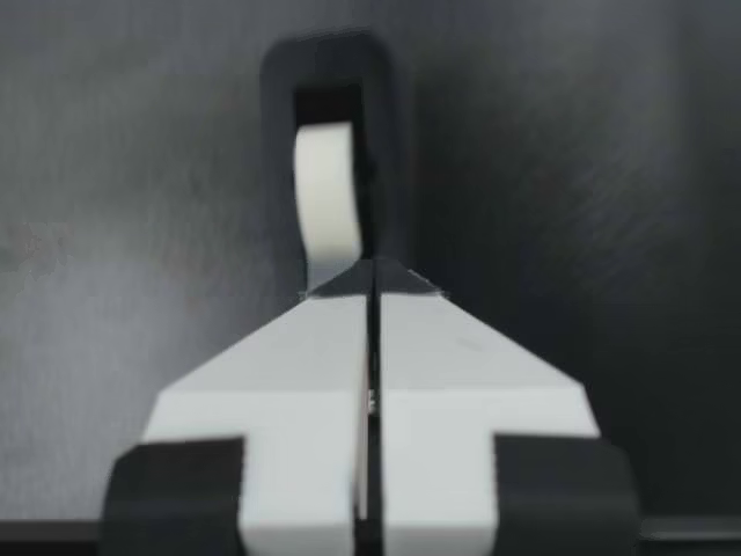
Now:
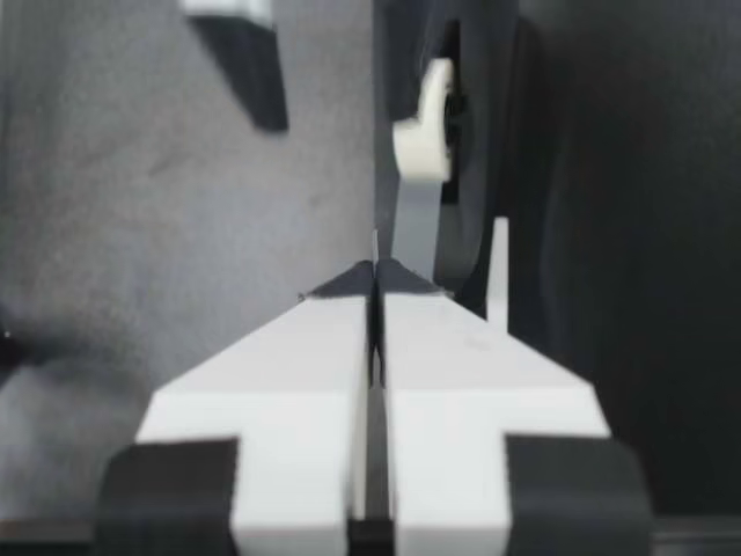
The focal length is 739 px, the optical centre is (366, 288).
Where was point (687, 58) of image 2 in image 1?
[587, 123]
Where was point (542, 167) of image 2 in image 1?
[454, 241]
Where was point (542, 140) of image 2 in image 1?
[450, 213]
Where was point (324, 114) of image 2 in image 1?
[199, 198]
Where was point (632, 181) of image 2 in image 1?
[552, 248]
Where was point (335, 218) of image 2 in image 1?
[220, 315]
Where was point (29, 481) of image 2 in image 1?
out of view
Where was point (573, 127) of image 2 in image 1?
[482, 197]
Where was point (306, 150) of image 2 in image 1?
[179, 239]
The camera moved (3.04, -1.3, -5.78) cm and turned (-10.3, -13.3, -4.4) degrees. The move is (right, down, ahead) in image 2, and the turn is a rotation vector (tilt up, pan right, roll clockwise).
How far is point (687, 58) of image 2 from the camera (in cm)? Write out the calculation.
In image 1: (587, 123)
Lens distortion: small
Corrected for the turn = (587, 123) rotated by (10.3, 13.3, 4.4) degrees = (834, -24)
Shift in x = 834 - 687 = 147 px
Pixels from centre = 834 - 366 = 468 px
Depth = (focal length * move right - pixels from centre * move ahead) / shift = (739 * 3.04 - 468 * (-5.78)) / 147 = (2246.56 - (-2705.04)) / 147 = 4951.6 / 147 = 33.7 cm
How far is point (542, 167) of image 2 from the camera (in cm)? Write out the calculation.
In image 1: (454, 241)
Lens distortion: small
Corrected for the turn = (454, 241) rotated by (10.3, 13.3, 4.4) degrees = (651, 112)
Shift in x = 651 - 542 = 109 px
Pixels from centre = 651 - 366 = 285 px
Depth = (focal length * move right - pixels from centre * move ahead) / shift = (739 * 3.04 - 285 * (-5.78)) / 109 = (2246.56 - (-1647.3)) / 109 = 3893.86 / 109 = 35.7 cm
